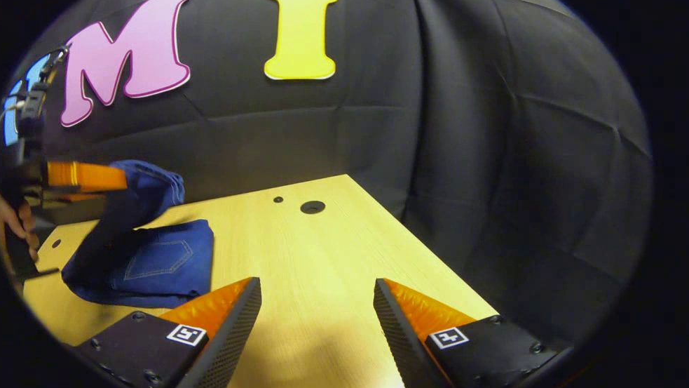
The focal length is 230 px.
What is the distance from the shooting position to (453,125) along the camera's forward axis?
55.7 cm

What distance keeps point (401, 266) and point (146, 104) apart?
0.621m

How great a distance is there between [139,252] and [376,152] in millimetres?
662

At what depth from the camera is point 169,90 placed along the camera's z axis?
1.036 feet

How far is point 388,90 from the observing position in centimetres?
55.0

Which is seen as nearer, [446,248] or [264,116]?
[264,116]

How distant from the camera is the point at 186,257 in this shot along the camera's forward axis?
294 mm

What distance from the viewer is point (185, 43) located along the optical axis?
26.6 cm

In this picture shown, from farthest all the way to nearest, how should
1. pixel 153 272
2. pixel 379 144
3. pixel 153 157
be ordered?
pixel 379 144 → pixel 153 157 → pixel 153 272

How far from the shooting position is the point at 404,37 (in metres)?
0.459

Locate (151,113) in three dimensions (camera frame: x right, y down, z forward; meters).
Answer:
(-0.414, -0.201, 0.322)

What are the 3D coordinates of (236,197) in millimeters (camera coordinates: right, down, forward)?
(-289, 12, 552)

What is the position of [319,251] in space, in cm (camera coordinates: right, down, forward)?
(-4.2, 11.3, 37.3)

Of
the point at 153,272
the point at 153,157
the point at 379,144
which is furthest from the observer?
the point at 379,144

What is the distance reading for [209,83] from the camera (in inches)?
13.95

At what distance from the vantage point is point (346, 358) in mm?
193

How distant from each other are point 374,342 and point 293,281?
0.161 meters

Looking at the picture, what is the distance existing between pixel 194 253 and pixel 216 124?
1.047ft

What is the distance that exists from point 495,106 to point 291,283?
25.65 inches

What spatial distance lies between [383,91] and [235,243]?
1.826ft

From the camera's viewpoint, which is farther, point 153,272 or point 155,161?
point 155,161

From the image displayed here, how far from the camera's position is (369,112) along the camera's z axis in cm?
56.9

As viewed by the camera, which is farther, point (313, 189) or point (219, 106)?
point (313, 189)
